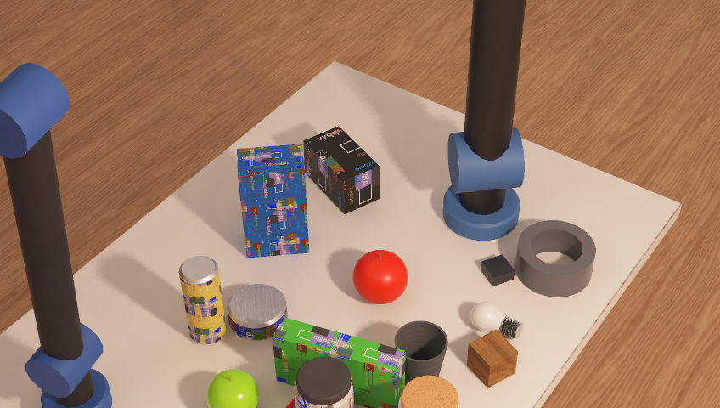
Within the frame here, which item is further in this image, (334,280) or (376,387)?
(334,280)

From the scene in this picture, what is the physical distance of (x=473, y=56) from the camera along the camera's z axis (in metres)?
1.561

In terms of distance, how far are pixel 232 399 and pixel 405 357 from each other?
0.232 meters

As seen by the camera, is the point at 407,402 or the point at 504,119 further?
the point at 504,119

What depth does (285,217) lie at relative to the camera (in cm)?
167.3

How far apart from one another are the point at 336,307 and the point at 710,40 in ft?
6.566

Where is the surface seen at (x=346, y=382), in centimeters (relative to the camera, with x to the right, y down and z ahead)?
(-1.6, 22.3, 140.4)

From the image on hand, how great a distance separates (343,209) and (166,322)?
1.117ft

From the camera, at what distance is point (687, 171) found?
2.820 metres

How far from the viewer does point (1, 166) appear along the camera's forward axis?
2857 millimetres

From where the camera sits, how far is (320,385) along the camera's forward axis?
55.18 inches

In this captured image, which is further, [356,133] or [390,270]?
[356,133]

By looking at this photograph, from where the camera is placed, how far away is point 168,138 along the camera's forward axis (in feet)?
9.617

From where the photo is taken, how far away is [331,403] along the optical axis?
1395mm

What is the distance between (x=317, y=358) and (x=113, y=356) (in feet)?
1.084

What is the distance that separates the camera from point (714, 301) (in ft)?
8.196

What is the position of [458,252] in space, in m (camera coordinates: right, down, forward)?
(0.152, 0.075, 1.728)
